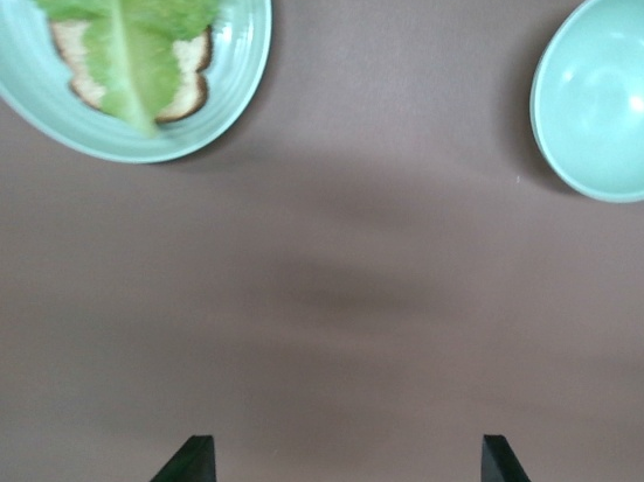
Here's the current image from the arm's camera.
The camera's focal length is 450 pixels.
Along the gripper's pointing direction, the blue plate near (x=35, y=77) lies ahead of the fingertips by 6.4 inches.
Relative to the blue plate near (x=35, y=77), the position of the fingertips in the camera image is lower.
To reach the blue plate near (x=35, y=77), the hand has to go left.
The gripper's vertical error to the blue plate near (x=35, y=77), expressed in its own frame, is 7.3 inches up.
